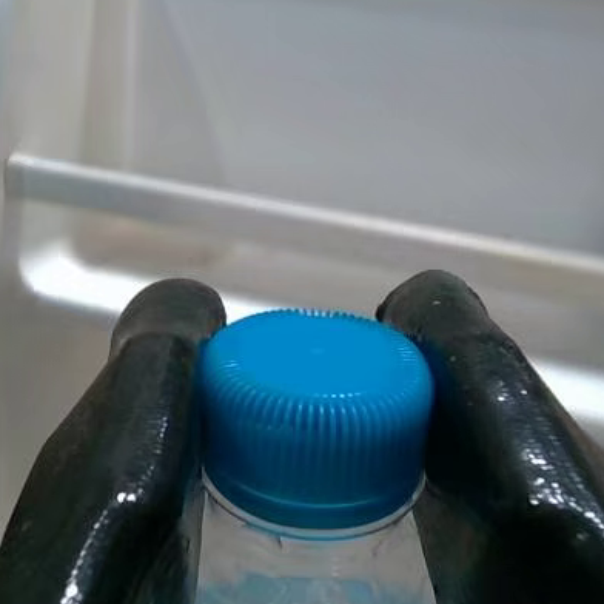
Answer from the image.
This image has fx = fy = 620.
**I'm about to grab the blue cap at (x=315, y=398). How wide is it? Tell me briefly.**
roughly 25 mm

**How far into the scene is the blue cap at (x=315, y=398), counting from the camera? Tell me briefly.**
Looks like 66 mm.

